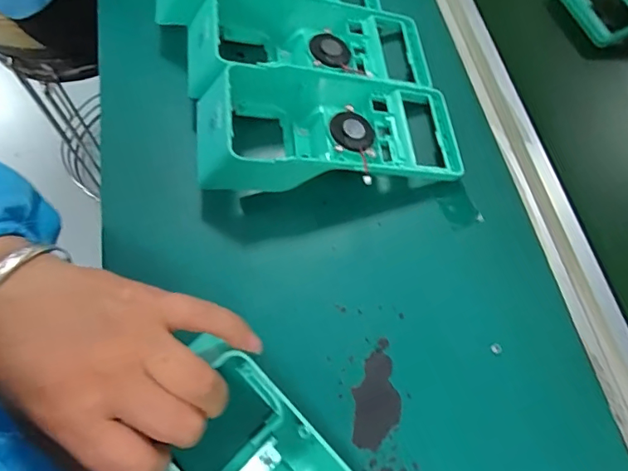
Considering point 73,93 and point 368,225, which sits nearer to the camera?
point 368,225

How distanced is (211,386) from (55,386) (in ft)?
0.215

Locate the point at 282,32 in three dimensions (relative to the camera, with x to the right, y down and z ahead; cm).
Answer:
(-2.6, -16.9, 39.0)

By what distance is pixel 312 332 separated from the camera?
30.2 cm

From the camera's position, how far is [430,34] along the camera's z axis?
1.340ft

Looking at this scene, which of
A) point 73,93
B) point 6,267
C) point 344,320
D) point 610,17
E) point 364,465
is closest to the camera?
point 6,267

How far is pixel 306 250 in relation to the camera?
329 millimetres

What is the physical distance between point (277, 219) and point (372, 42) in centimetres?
17.0

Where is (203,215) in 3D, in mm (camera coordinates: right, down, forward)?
(-79, -14, 334)

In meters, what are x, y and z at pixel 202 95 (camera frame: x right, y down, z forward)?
(-0.082, -0.102, 0.343)

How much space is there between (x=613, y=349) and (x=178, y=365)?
276 mm

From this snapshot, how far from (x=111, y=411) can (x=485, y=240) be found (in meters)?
0.253

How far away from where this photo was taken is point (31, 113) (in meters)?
0.984

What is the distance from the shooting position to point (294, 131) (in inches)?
13.87

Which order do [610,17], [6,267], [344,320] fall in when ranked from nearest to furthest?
[6,267] < [344,320] < [610,17]

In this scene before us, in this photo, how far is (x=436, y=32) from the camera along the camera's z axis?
41.2 centimetres

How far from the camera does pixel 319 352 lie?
296 millimetres

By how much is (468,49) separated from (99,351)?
372 millimetres

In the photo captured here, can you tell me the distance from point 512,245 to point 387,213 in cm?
8.9

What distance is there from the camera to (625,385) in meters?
0.298

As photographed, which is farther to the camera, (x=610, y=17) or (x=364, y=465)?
(x=610, y=17)

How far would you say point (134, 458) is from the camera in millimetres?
210
